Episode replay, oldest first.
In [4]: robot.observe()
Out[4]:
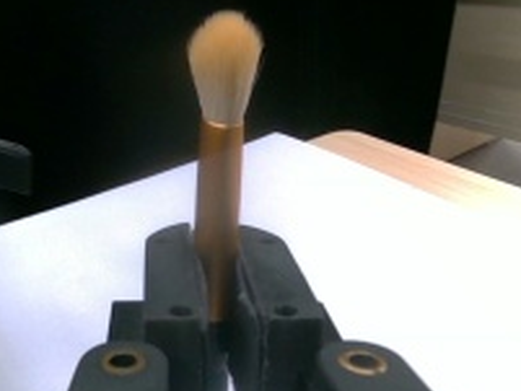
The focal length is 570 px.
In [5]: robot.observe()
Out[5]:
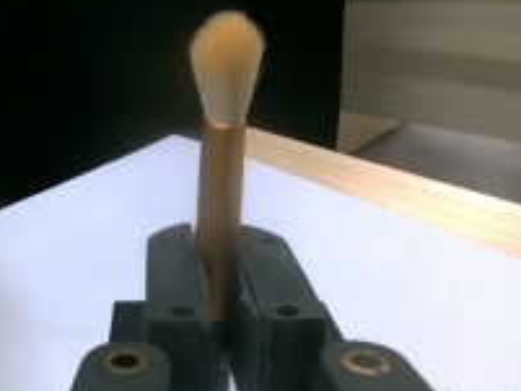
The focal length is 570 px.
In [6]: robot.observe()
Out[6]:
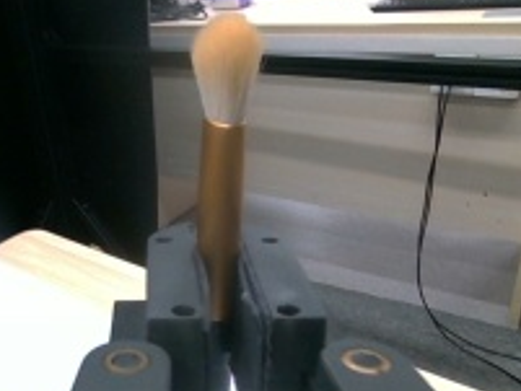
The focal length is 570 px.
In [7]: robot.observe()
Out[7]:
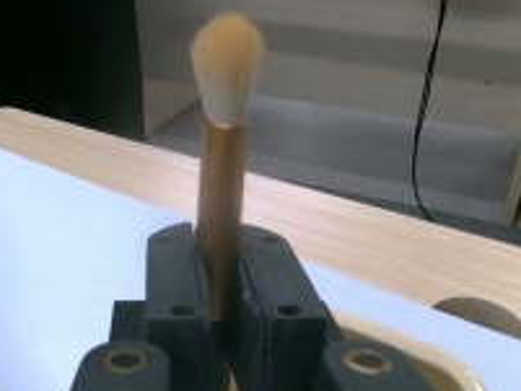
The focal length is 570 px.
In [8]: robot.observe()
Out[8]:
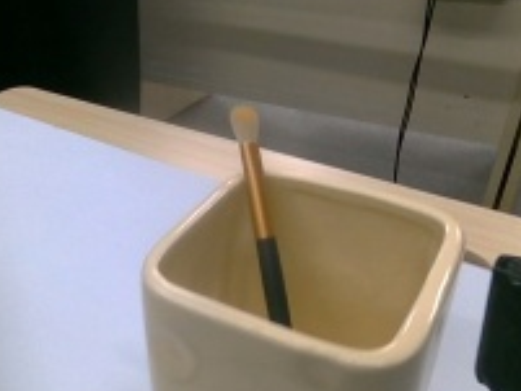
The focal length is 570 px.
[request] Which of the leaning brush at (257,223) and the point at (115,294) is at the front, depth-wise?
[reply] The leaning brush at (257,223) sits closer.
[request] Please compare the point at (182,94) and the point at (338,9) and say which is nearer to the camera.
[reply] It's the point at (338,9).
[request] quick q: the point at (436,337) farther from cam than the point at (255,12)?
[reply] no
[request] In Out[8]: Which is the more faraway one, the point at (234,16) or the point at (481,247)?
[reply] The point at (234,16) is the farther one.
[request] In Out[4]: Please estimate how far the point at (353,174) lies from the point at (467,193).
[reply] Roughly 10.2 cm in a straight line.
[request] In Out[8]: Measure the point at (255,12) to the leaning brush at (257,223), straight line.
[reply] Around 145.3 cm, point to point.
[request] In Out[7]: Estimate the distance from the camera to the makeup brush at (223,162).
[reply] 9.2 cm or so.
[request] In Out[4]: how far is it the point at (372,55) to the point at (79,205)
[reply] Roughly 99.7 cm.
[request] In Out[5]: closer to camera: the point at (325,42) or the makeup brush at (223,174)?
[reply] The makeup brush at (223,174), I think.
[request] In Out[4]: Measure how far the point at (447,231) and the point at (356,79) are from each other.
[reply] ~100.6 cm
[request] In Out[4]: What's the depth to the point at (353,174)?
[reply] Its depth is about 55.0 cm.
